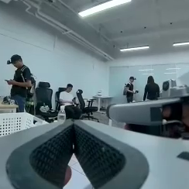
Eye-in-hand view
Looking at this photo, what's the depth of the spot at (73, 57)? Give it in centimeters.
Somewhere near 402.3 cm.
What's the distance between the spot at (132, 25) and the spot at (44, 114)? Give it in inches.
roughly 175.8 in
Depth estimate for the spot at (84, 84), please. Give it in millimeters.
It's about 4870 mm away.
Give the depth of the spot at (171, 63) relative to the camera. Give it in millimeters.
I'd say 4851 mm.
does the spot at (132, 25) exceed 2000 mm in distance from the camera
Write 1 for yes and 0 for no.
1
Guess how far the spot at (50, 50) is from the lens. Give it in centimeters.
Estimated at 312.6 cm.
